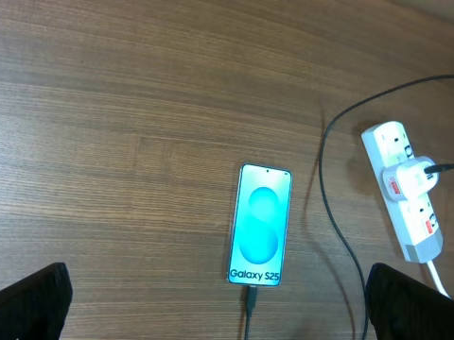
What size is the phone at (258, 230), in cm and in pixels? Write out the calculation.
Actual span ≈ 14.5 cm
Opposite edges: (252, 284), (267, 167)
Apparent span = sqrt((267 - 252)^2 + (284 - 167)^2) = 118 px
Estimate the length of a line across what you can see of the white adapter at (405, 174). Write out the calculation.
Actual span ≈ 20.6 cm
Opposite edges: (387, 123), (435, 256)
Apparent span = sqrt((435 - 387)^2 + (256 - 123)^2) = 141 px
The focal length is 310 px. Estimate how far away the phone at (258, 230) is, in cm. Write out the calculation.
Depth = focal length * actual span / apparent span = 310 * 14.5 / 118 = 38.1 cm
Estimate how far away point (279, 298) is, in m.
0.388
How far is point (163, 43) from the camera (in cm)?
37.3
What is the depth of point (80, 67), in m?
0.342
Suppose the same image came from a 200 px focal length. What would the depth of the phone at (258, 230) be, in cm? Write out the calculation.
Depth = focal length * actual span / apparent span = 200 * 14.5 / 118 = 24.6 cm
